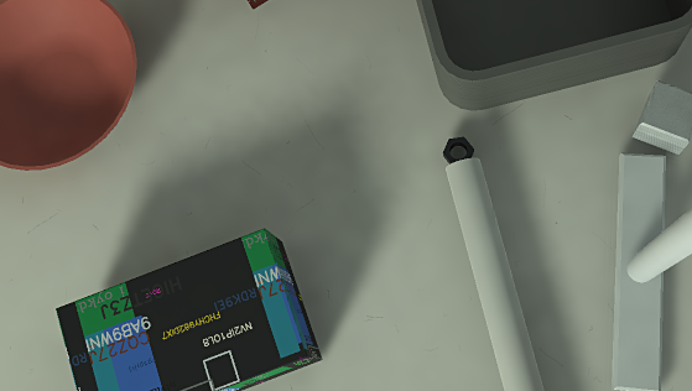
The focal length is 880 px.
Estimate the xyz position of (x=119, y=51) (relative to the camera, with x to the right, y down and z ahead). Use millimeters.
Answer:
(-174, -110, 673)

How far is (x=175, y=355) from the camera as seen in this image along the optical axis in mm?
574

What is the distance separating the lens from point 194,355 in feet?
1.877

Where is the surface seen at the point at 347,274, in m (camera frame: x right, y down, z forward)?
(0.001, 0.056, 0.628)

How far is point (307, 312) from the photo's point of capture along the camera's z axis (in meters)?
0.626

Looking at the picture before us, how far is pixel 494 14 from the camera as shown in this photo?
651 millimetres

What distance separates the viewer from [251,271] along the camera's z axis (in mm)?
579

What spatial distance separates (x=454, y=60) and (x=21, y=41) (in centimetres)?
33.9

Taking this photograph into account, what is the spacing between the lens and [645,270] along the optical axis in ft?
1.786

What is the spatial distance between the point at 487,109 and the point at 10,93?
36.9 centimetres

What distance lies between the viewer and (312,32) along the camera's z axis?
2.204 feet

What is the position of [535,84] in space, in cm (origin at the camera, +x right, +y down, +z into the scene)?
(13.2, -7.7, 61.1)

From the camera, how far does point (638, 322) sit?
582 millimetres

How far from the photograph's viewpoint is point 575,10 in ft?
2.111
